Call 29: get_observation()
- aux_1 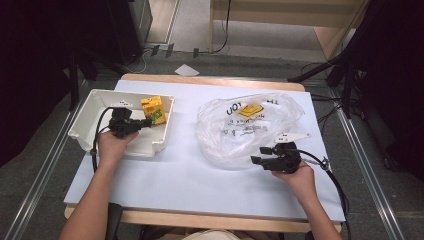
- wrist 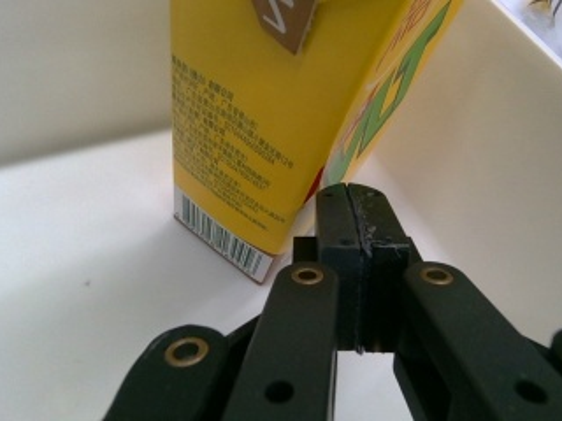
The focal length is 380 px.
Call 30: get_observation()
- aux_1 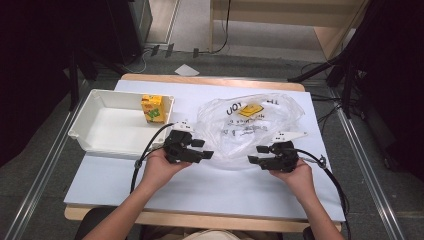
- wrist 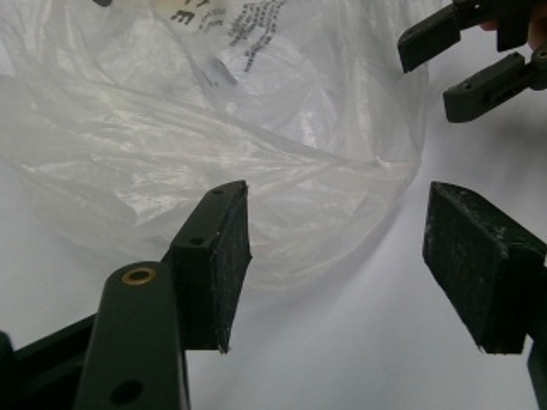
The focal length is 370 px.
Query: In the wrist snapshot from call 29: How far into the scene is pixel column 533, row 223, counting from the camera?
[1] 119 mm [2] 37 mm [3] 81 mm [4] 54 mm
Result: 1
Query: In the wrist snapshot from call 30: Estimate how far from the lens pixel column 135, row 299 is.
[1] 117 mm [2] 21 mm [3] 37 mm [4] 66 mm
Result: 4
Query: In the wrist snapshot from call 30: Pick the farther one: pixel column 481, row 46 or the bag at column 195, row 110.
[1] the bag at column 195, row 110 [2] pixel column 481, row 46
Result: 2
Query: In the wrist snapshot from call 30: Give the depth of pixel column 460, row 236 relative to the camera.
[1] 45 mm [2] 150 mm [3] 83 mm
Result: 3
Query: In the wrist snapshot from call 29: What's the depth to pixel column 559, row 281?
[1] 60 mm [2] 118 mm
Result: 2
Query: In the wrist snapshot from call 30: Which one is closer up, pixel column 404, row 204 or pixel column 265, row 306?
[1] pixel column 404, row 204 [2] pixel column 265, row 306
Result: 2
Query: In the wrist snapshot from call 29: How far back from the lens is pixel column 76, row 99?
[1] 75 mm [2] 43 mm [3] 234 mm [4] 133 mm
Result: 4
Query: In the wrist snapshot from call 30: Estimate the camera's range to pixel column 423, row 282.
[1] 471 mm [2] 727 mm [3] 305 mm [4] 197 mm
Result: 4
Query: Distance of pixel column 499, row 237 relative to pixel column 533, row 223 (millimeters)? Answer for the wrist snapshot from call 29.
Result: 14 mm
